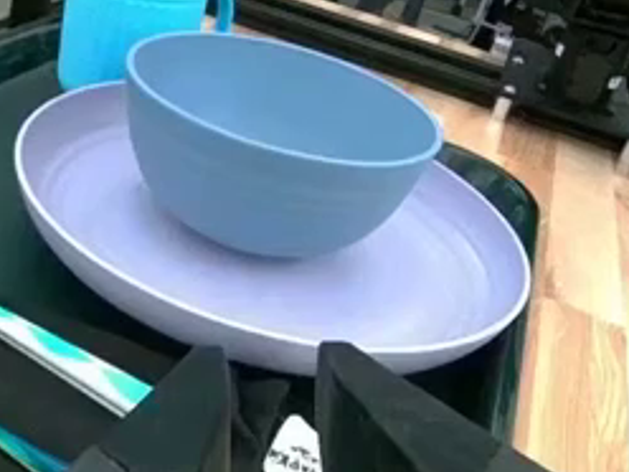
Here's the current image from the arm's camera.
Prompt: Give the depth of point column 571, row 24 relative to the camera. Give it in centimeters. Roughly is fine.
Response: 70

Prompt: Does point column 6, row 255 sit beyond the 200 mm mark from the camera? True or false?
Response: true

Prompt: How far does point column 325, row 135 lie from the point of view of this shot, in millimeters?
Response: 456

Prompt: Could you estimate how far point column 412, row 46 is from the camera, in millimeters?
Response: 806

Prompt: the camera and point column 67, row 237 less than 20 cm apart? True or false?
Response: false

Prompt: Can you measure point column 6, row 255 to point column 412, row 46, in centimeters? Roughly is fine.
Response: 54

